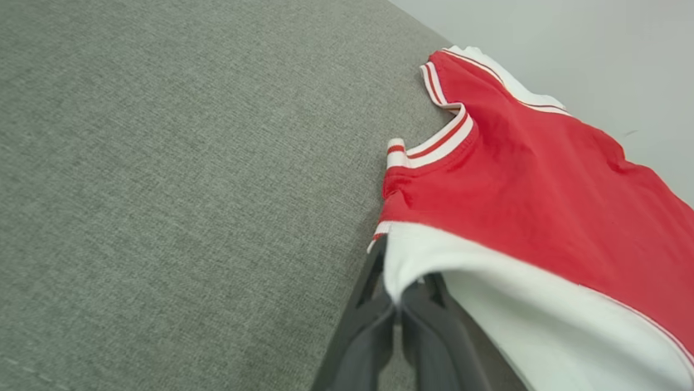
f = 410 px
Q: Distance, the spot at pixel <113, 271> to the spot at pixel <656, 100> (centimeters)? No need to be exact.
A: approx 69 cm
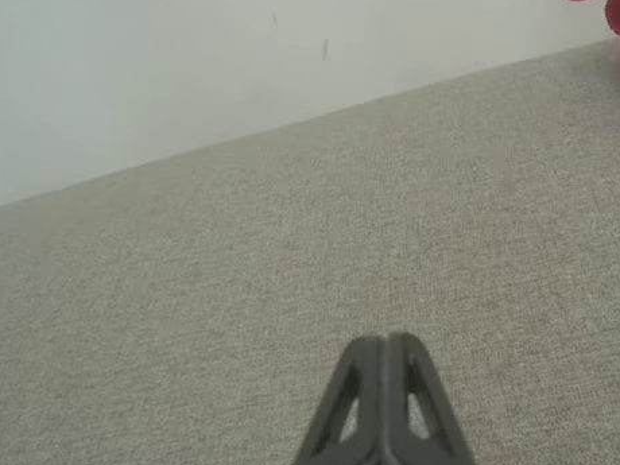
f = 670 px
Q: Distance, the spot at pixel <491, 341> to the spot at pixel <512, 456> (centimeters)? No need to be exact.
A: approx 4 cm
